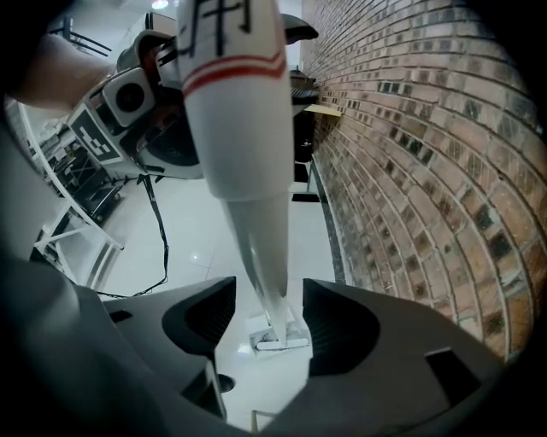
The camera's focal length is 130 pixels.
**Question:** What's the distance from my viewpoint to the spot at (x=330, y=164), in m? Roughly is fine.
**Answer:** 0.97

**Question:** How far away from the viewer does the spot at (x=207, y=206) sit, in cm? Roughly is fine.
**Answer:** 107

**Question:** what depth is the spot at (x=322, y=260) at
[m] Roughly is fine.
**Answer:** 0.77

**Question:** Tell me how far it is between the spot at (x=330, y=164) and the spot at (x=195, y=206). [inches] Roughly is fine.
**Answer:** 48

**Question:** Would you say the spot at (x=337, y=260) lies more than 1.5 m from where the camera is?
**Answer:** No.

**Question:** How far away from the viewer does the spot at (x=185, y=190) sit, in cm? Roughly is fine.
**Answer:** 121

